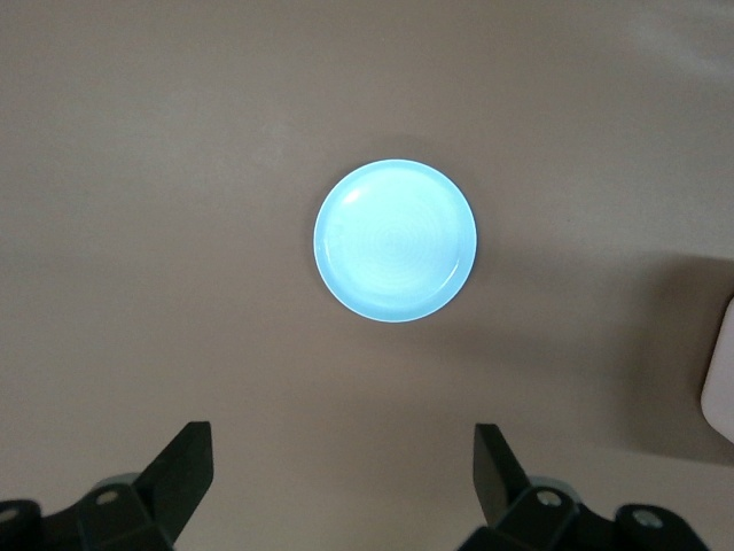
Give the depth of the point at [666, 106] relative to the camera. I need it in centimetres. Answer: Maybe 49.8 centimetres.
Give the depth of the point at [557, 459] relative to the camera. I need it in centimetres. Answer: Maybe 56.9 centimetres.
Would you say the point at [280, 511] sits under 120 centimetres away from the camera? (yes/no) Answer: yes
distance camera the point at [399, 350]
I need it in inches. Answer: It's roughly 21.5 inches from the lens.
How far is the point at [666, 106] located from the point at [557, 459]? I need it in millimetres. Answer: Close to 443 millimetres.
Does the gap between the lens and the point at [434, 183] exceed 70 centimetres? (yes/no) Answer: no
